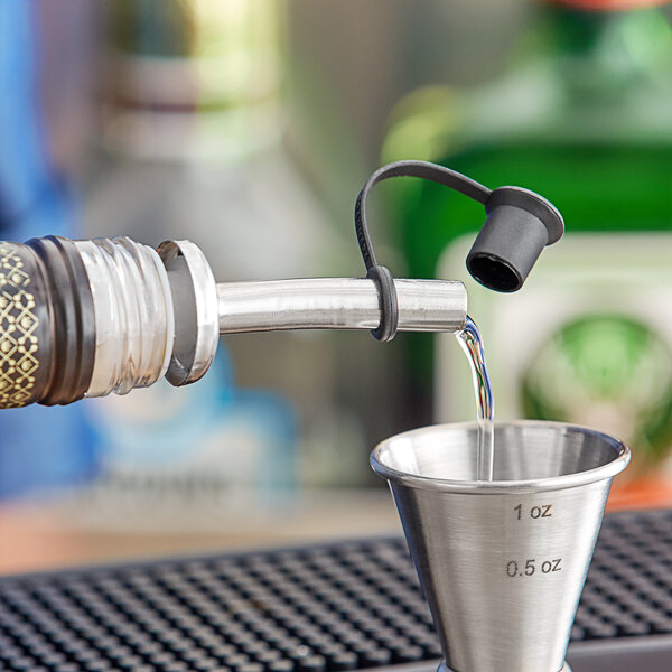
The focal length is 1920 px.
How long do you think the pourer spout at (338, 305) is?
It measures roughly 0.042 meters.
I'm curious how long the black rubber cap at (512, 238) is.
It's about 0.019 meters long.
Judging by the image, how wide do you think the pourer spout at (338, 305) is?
0.008 meters
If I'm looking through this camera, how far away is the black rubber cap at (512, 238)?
That's 0.334 meters.
